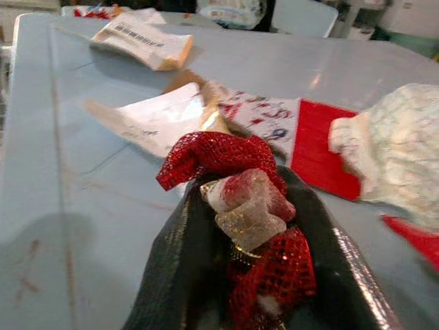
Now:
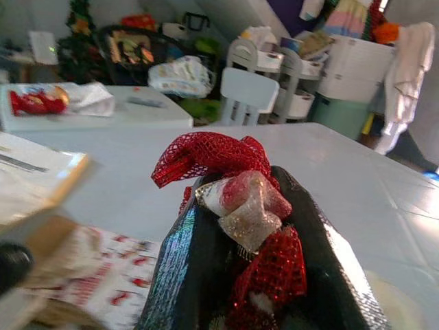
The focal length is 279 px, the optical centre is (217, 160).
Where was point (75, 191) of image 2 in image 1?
[190, 62]
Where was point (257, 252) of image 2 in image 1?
on the gripper
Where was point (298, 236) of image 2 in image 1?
on the gripper
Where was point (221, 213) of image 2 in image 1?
moved
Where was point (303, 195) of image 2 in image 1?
on the gripper
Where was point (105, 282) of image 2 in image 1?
[243, 111]
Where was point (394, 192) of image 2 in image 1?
out of view
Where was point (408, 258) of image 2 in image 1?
out of view
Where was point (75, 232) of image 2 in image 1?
[206, 82]
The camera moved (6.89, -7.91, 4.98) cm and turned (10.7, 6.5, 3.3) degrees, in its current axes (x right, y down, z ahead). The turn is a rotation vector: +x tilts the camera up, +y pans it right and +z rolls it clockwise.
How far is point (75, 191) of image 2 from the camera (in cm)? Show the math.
Match in image 1: (190, 62)
Lens distortion: small
Corrected for the turn = (190, 62) rotated by (-10.7, -6.5, -3.3) degrees = (155, 119)
Parallax in x = 155 - 75 = 80 px
Pixels from centre = 155 - 217 = -62 px
Depth = (focal length * move right - pixels from centre * move ahead) / parallax = (279 * 6.89 - (-62) * 4.98) / 80 = (1922.31 - (-308.76)) / 80 = 2231.07 / 80 = 27.9 cm
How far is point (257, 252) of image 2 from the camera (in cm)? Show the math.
Match in image 1: it moves with the camera, so can't triangulate
Depth: about 6.0 cm
